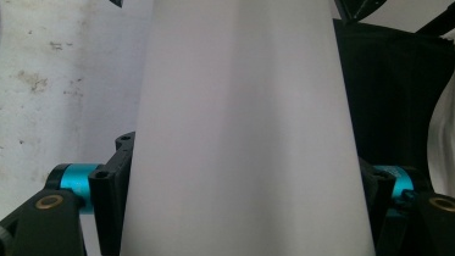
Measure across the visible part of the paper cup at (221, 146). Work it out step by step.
True size ≈ 5.8 cm
Edges: (134, 146), (354, 146)
Size in pixels = 354 − 134 = 220 px
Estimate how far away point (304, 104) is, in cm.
6.7
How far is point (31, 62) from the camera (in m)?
0.19
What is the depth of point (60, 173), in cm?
8.5
